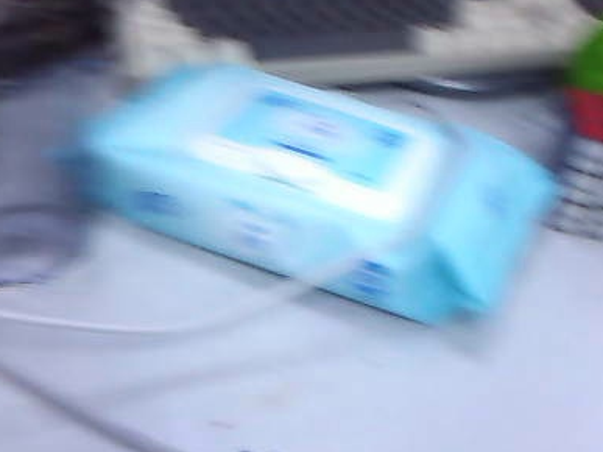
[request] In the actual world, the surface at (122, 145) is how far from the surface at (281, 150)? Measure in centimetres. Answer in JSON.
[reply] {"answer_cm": 7.5}
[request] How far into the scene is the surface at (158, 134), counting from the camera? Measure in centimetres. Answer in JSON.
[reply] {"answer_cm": 34.0}
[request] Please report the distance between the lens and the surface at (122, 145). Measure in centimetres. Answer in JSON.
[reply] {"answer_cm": 33.5}
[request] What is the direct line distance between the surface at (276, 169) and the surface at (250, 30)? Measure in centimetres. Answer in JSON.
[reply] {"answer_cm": 16.4}
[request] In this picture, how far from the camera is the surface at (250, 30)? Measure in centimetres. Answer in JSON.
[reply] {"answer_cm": 45.6}
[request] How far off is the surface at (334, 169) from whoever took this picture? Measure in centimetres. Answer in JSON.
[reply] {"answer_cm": 33.2}
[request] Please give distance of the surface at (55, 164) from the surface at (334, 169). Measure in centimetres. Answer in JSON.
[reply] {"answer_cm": 13.0}
